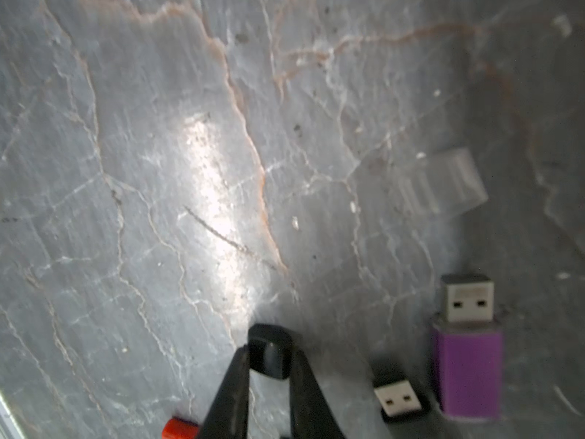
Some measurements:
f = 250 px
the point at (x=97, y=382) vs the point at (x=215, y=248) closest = point at (x=215, y=248)
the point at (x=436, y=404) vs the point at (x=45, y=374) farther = point at (x=45, y=374)
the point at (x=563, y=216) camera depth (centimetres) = 7.2
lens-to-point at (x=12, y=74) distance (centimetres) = 7.7
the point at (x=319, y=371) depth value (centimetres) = 9.6
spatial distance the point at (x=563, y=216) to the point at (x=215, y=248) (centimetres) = 10.1
